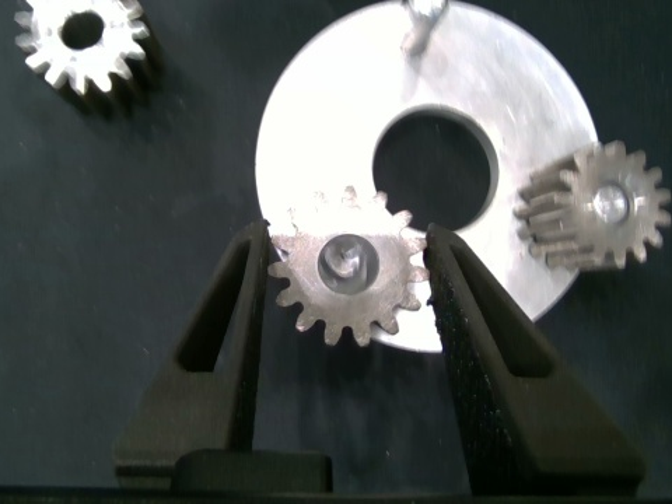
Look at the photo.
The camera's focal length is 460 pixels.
How much distance separates the camera from pixel 387,287 in millimeters? No need to be exact.

115mm from the camera.

Where in the image do you see a small silver-white toothed metal gear, and how far from the camera (in millimeters)?

349,276, 117mm

Let me know the depth of pixel 660,331. [millimeters] No need to be exact.

About 196mm.

